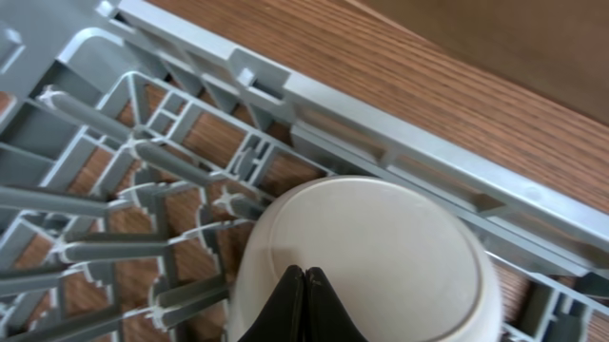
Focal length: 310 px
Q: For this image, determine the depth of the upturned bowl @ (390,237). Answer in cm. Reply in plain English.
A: Estimated at 12 cm.
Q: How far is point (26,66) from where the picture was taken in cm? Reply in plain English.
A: About 17 cm.
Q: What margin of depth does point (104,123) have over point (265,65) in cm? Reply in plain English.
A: Around 6 cm, I think.
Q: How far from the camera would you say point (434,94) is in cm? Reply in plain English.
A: That's 23 cm.
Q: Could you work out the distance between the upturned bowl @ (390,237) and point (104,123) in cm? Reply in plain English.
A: They're about 19 cm apart.
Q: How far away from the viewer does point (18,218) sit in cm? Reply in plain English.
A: Maybe 21 cm.
